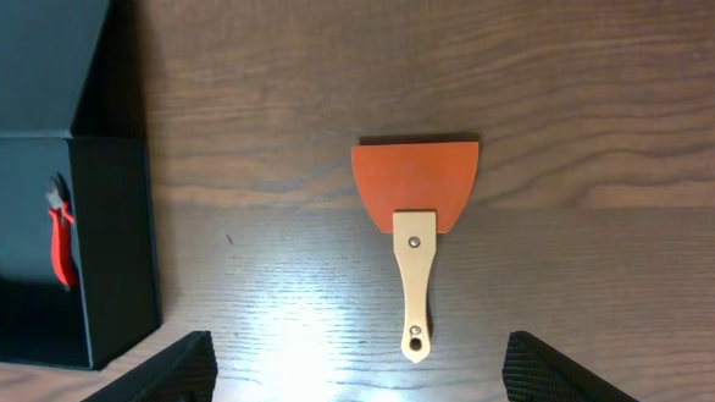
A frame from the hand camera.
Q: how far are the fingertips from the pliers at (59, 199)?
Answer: 15.5 inches
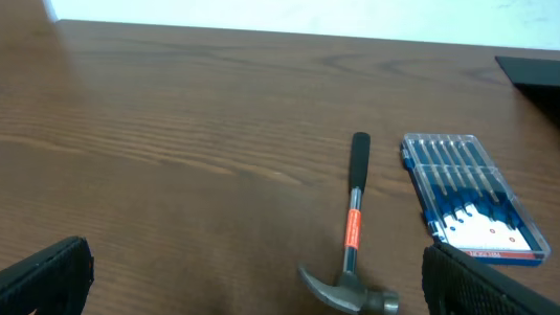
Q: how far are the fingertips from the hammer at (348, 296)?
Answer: 5.7 inches
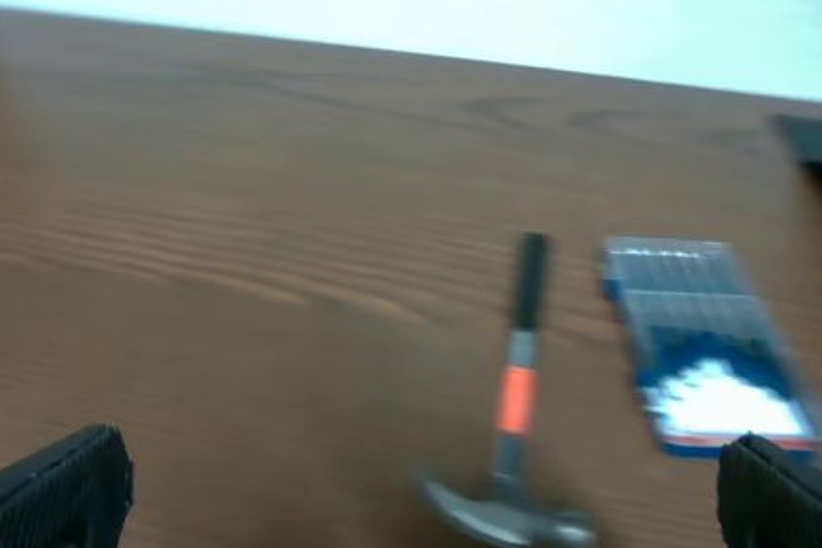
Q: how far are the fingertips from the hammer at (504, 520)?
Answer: 5.4 inches
